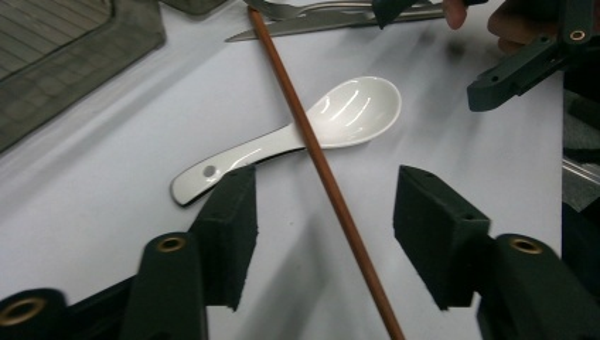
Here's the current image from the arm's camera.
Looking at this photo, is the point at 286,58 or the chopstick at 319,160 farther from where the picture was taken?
The point at 286,58.
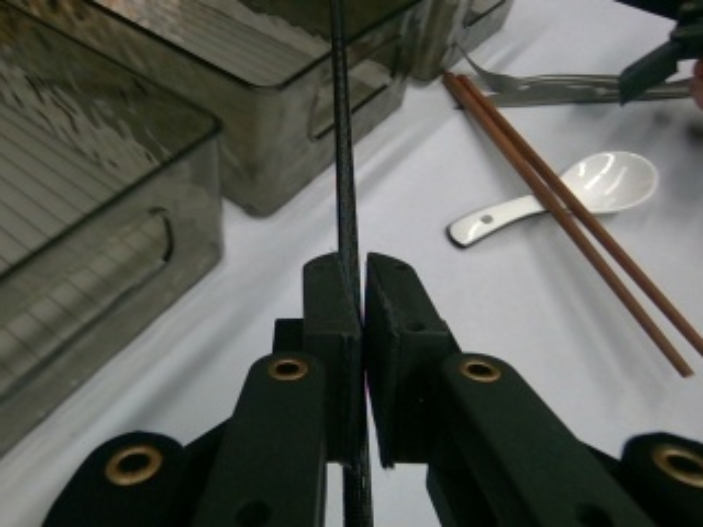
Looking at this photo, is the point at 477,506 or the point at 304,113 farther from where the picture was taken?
The point at 304,113.
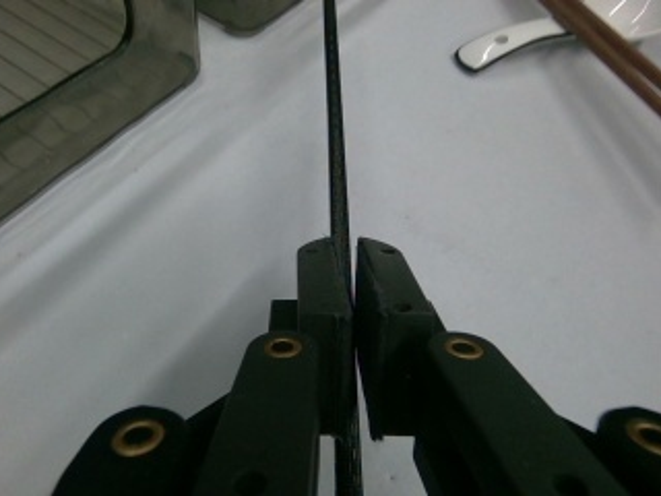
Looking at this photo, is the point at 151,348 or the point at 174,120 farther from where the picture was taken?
The point at 174,120.
